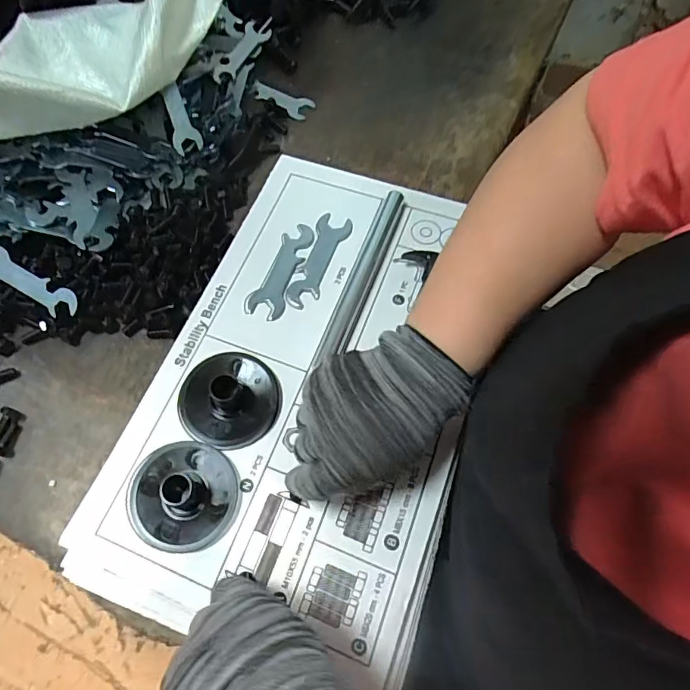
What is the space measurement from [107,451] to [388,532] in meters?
0.213

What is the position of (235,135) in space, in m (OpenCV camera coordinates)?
(-0.113, -0.214, 0.498)

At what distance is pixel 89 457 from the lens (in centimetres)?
34.8

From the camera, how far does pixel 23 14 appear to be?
39.4 cm

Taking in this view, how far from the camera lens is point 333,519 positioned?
32.3cm

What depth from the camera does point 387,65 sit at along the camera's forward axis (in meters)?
0.560

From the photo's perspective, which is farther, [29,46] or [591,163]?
[29,46]

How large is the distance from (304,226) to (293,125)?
15.6 centimetres

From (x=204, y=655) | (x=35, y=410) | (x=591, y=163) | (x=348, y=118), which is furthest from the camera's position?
(x=348, y=118)

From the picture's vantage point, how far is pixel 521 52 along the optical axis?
22.89 inches

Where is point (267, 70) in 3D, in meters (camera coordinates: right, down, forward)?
(-0.087, -0.303, 0.542)

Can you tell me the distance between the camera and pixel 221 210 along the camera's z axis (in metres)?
0.451

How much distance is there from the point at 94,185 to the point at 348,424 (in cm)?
33.2

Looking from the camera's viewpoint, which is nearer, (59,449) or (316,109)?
(59,449)

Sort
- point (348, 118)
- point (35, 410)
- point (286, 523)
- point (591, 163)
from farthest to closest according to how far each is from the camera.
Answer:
point (348, 118) → point (35, 410) → point (286, 523) → point (591, 163)

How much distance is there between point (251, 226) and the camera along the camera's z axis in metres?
0.430

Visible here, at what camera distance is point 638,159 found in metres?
0.267

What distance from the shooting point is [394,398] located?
0.913ft

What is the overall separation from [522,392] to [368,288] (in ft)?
0.572

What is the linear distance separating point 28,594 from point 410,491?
268 mm

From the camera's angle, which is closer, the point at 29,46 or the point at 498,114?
the point at 29,46

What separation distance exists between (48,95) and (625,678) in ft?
1.499

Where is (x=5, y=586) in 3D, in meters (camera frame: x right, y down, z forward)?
(-0.232, 0.165, 0.308)
